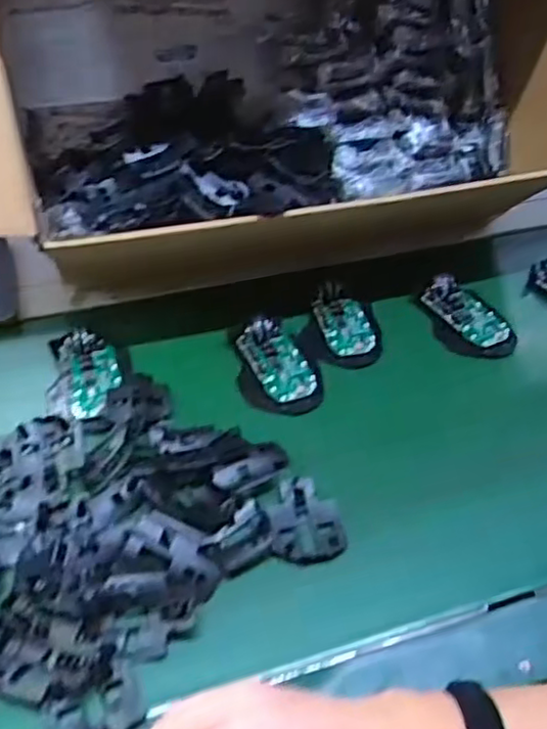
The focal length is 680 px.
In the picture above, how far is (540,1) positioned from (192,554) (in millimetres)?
607

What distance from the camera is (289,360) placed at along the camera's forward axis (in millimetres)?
619

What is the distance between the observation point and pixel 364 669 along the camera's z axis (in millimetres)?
425

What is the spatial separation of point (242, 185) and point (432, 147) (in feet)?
0.72

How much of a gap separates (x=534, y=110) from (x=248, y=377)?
1.338 ft

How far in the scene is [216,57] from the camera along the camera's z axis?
2.246 ft

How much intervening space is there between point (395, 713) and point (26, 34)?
640 millimetres

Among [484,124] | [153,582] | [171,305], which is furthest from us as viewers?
[171,305]

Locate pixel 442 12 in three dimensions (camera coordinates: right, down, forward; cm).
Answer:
(17.5, -36.5, 70.0)

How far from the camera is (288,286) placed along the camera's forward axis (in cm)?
100.6

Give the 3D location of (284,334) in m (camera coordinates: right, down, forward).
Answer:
(0.011, -0.028, 0.636)

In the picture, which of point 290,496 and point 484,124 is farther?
point 484,124

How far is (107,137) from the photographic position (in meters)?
0.66

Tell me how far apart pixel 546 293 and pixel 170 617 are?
49.6 cm

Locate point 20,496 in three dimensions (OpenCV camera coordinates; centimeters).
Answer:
(-18.6, 9.7, 50.2)

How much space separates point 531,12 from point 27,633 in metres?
0.70

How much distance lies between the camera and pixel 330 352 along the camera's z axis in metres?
0.64

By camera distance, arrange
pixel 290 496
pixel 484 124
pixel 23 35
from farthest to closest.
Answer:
pixel 484 124 → pixel 23 35 → pixel 290 496

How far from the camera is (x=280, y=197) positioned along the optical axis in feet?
1.98

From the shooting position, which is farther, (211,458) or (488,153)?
(488,153)

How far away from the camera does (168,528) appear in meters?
0.47

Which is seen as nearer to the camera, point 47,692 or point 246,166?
point 47,692

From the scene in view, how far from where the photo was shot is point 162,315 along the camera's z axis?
1046 millimetres
